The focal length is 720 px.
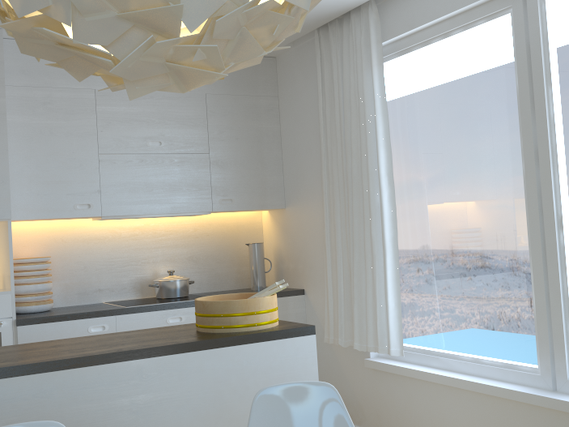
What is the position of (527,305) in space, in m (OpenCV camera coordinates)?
(1.19, 0.45, 3.55)

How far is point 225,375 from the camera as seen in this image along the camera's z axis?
9.59ft

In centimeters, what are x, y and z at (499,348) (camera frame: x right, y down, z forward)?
(111, 69, 372)

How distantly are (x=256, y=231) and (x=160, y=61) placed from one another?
471 centimetres

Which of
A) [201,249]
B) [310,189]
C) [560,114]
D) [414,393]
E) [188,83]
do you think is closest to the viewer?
[188,83]

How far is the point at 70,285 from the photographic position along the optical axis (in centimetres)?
497

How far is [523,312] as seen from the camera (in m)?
3.58

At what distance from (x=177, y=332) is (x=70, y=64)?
7.33 ft

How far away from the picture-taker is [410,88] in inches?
167

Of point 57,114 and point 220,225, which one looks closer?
point 57,114

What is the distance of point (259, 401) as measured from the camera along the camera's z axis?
2.17 meters

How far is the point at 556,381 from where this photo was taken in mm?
3379

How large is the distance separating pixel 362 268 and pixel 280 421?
230 centimetres

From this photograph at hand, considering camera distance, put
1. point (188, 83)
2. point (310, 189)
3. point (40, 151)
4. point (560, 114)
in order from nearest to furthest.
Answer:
point (188, 83), point (560, 114), point (40, 151), point (310, 189)

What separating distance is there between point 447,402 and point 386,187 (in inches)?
49.4

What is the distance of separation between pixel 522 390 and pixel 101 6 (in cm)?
307

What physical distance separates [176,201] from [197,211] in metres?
0.17

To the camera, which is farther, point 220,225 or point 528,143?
point 220,225

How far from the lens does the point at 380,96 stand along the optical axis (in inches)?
169

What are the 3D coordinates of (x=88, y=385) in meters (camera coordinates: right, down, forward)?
(-0.73, 0.64, 2.65)

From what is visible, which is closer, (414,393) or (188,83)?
(188,83)

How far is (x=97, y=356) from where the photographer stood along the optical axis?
8.77ft

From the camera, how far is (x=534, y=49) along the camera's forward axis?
134 inches
